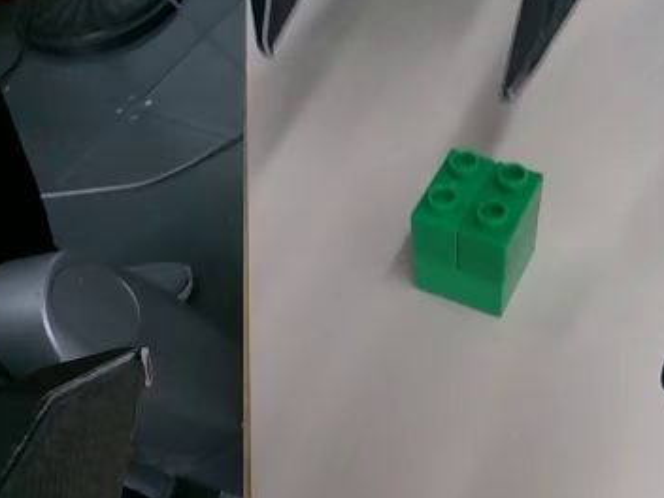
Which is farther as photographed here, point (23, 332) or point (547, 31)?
point (23, 332)

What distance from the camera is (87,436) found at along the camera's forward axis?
8.0 cm

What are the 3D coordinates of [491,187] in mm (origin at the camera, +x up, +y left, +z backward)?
(18, -48, -224)

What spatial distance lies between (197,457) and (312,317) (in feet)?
0.843

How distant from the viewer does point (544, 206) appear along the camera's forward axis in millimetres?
267

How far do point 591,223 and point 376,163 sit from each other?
0.086 meters

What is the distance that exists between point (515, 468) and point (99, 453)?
0.488 feet

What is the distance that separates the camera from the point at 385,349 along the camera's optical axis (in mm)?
237

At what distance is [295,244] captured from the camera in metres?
0.274

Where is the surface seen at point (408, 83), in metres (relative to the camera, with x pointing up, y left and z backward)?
(0.070, -0.033, -0.326)

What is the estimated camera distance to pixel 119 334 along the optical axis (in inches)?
16.14

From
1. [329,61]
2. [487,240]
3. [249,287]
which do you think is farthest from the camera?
[329,61]

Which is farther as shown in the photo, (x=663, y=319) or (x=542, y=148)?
(x=542, y=148)

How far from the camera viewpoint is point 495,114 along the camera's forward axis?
0.993 ft

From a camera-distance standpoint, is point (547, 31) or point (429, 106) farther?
point (429, 106)

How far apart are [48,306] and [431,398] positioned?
0.249 m

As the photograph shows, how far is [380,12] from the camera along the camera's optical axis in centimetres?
36.3

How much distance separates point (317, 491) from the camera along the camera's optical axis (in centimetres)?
20.9

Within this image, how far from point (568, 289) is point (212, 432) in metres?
0.297

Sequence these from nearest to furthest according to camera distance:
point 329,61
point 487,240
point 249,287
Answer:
point 487,240 < point 249,287 < point 329,61

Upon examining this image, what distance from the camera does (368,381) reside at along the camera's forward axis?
0.231m

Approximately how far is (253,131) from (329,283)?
93 millimetres

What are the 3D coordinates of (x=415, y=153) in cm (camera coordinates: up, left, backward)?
(3.7, -3.3, -29.6)
